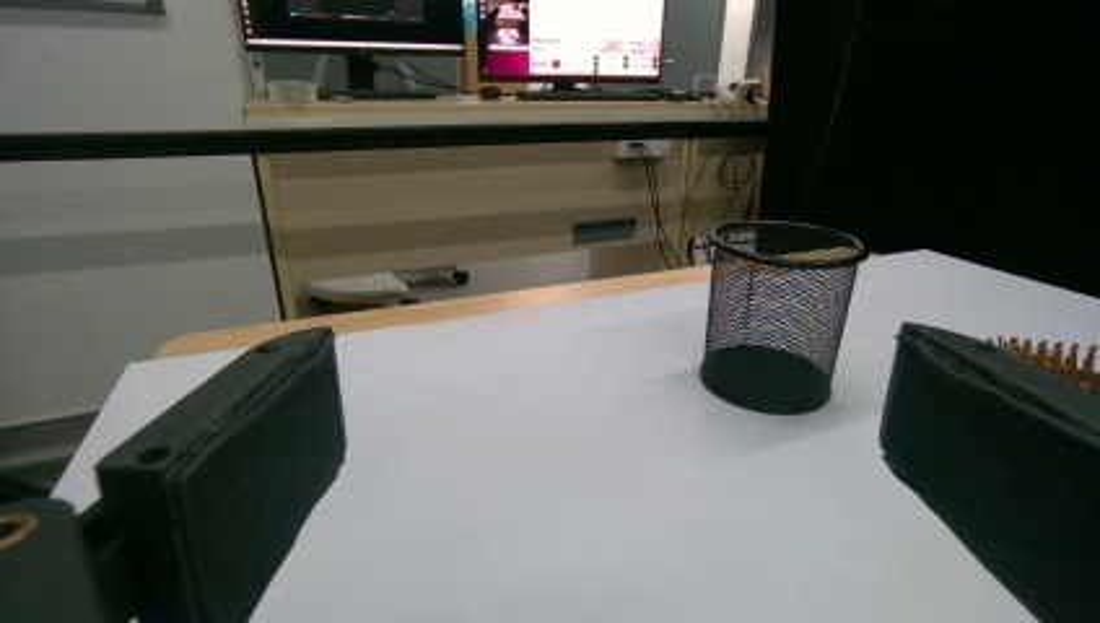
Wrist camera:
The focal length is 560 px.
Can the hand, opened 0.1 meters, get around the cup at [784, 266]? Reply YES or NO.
YES
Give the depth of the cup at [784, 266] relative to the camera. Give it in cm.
30.3 centimeters.
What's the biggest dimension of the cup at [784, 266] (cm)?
Looks like 12.6 centimeters.
